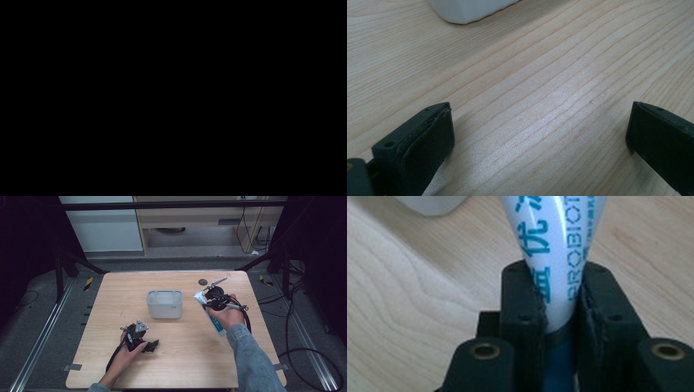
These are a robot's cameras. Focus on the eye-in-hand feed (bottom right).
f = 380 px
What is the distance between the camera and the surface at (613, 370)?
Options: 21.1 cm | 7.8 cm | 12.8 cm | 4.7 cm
7.8 cm
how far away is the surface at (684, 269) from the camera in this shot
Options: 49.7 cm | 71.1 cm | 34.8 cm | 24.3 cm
24.3 cm
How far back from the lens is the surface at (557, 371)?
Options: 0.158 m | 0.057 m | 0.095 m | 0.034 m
0.095 m
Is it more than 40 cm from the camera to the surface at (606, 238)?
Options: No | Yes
No
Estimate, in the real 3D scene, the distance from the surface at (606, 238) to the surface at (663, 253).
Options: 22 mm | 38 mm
38 mm
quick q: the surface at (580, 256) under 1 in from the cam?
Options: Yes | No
No
